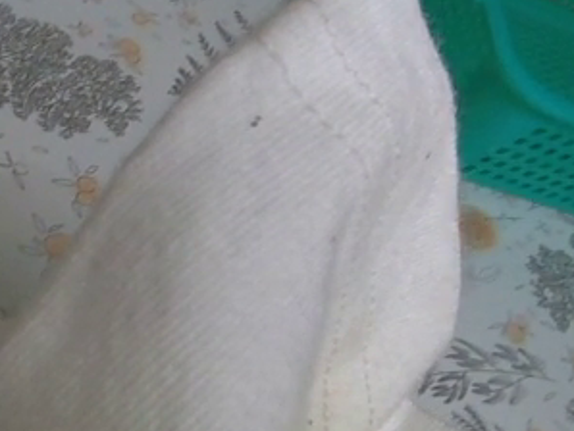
Prompt: Can you estimate how far the spot at (399, 241) is from the off-white t-shirt at pixel (235, 320)? Answer in a sentence.
Response: Taking depth into account, the off-white t-shirt at pixel (235, 320) and the spot at (399, 241) are 29 millimetres apart.

Prompt: The off-white t-shirt at pixel (235, 320) and the spot at (203, 35): which of them is farther from the lens? Answer in a sentence.
Response: Looking at the off-white t-shirt at pixel (235, 320) and the spot at (203, 35), the one further back is the spot at (203, 35).

Prompt: Camera-to-spot at (334, 285) range? Answer in a sentence.
Response: The estimated depth of the spot at (334, 285) from the camera is 69 millimetres.

